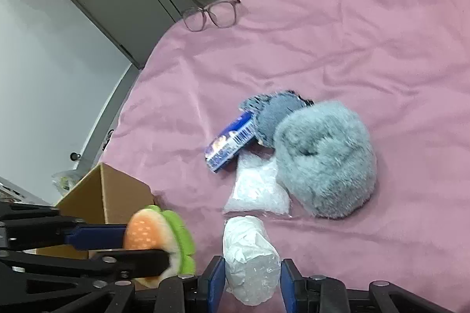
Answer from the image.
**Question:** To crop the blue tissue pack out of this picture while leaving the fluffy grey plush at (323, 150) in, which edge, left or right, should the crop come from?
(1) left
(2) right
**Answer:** 1

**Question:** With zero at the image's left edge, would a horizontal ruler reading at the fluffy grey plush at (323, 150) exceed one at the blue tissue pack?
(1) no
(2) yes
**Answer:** 2

